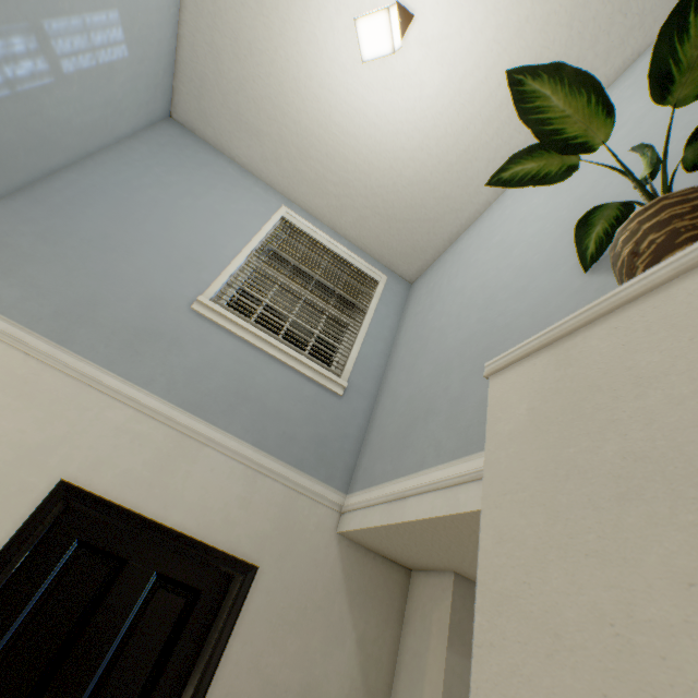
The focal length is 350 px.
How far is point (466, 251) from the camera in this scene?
9.81ft

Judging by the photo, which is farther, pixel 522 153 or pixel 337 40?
pixel 337 40

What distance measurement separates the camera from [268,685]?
5.79 ft

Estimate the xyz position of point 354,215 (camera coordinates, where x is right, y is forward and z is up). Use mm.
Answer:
(61, 3541, 1356)

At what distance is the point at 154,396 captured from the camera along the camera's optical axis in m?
2.15

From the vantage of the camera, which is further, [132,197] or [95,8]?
[132,197]

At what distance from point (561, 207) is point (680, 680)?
86.3 inches

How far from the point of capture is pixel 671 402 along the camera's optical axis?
0.53 metres

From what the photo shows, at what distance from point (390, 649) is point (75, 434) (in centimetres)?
220

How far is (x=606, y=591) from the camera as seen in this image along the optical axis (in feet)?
1.55

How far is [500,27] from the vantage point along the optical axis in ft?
7.44

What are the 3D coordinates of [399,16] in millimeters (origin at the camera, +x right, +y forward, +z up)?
(343, 2359, 2245)

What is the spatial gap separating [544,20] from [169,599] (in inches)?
159

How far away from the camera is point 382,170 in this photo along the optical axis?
314cm

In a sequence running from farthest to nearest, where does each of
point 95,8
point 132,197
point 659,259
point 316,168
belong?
point 316,168, point 132,197, point 95,8, point 659,259

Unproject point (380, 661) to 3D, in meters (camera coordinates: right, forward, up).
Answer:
(0.18, 2.05, -1.83)

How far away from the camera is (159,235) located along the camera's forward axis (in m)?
2.70

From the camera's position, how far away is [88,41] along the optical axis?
220 centimetres

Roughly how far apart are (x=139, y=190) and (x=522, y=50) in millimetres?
2967

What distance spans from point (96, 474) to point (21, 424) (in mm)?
447

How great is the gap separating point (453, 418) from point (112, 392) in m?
1.94

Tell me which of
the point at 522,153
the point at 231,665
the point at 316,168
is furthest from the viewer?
the point at 316,168
